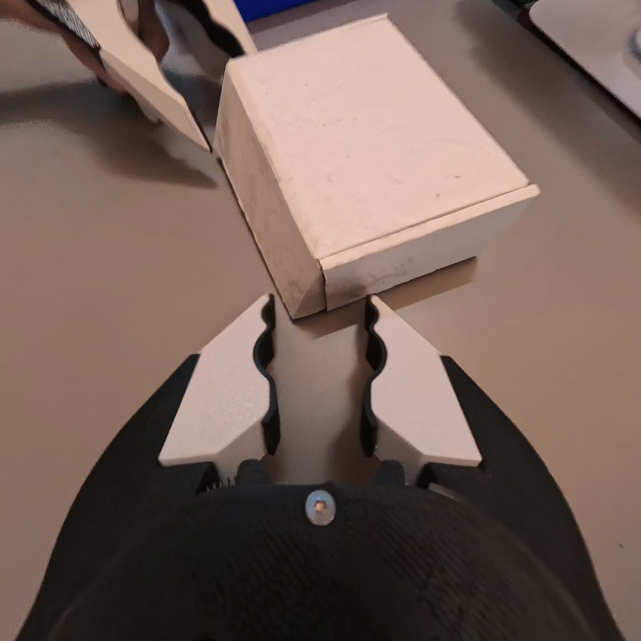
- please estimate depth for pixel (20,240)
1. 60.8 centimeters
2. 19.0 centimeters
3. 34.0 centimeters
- 2
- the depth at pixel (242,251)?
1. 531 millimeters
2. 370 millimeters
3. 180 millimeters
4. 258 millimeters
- 3
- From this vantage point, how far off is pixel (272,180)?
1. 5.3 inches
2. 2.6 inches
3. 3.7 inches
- 1
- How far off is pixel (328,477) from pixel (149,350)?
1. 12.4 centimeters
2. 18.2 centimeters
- 1
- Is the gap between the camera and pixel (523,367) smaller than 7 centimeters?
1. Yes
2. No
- 2
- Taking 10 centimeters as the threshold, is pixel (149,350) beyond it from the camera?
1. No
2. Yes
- 2
